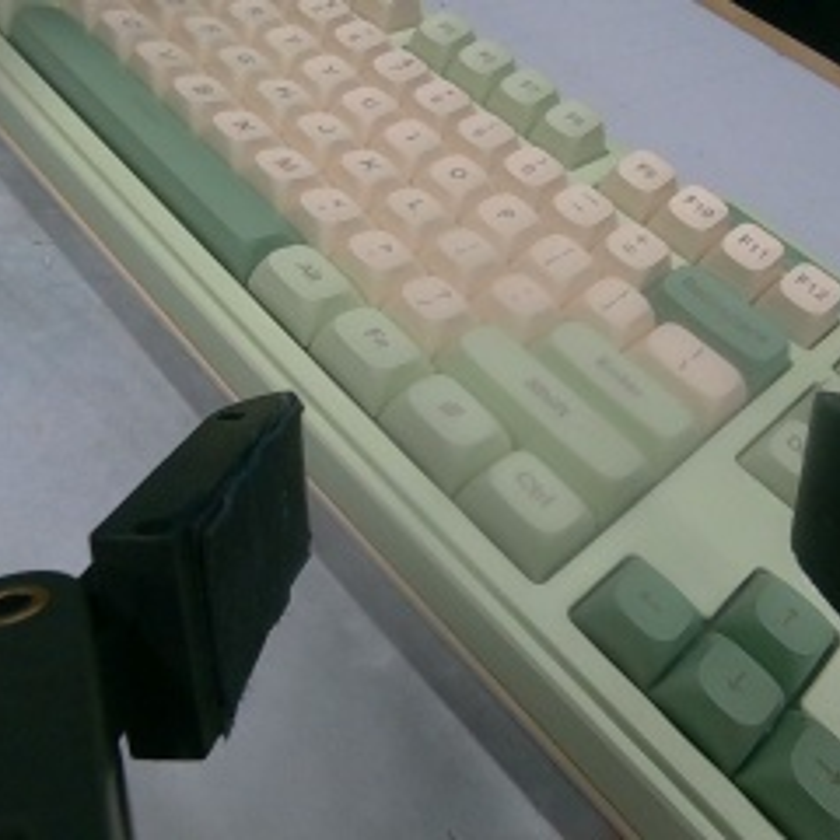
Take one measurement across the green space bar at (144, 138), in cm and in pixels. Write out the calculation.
Actual span ≈ 1.8 cm
Edge pixels: (122, 160), (173, 112)
Span in pixels = √((173 - 122)² + (160 - 112)²) = 70 px
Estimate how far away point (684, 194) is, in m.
0.210
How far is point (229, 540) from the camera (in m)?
0.073
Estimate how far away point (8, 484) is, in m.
0.149
